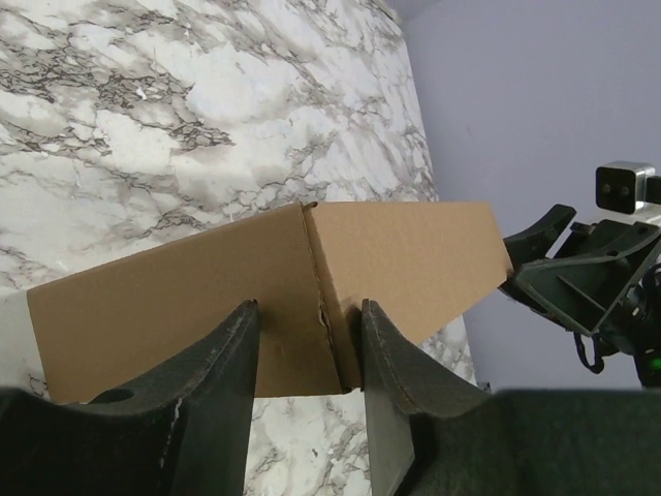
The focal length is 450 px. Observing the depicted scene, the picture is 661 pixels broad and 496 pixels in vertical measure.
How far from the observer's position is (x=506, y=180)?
0.837m

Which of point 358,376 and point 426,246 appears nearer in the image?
point 358,376

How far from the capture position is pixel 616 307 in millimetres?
379

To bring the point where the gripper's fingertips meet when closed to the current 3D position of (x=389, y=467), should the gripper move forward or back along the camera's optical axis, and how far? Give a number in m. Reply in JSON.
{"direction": "back", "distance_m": 0.073}

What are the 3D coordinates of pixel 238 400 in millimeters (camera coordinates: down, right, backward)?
(36, -22, -106)

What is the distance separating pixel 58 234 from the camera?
0.823ft

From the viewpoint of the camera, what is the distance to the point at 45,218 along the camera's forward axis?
0.809 feet

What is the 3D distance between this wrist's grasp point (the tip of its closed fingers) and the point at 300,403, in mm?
278

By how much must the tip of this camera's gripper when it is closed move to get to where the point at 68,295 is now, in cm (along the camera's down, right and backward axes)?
(0.1, -11.3, -5.6)

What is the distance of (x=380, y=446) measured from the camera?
8.9 centimetres

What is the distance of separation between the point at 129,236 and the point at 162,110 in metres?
0.105

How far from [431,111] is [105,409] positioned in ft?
3.034

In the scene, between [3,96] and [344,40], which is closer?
[3,96]

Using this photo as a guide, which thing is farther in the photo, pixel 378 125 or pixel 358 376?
pixel 378 125

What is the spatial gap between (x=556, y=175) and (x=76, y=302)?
2.618 feet

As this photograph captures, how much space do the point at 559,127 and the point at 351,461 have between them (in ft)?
2.182

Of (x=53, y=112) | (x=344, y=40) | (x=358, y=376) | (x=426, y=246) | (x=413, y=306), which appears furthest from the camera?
(x=344, y=40)

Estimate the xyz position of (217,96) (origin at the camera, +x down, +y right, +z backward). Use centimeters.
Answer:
(-13.1, -9.8, -38.7)

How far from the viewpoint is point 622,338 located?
0.402 metres

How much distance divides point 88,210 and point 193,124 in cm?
12.1

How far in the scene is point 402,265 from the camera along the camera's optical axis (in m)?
0.186

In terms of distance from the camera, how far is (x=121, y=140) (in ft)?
0.977

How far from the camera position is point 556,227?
41.0 centimetres

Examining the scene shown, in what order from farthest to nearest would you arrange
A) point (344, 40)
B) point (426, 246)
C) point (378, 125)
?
point (378, 125), point (344, 40), point (426, 246)

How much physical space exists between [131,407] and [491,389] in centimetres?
90.6

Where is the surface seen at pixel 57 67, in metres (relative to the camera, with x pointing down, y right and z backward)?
(-0.109, -0.165, -0.269)

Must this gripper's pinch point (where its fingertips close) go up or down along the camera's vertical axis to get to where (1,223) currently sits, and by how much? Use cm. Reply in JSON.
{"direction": "up", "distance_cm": 3.3}
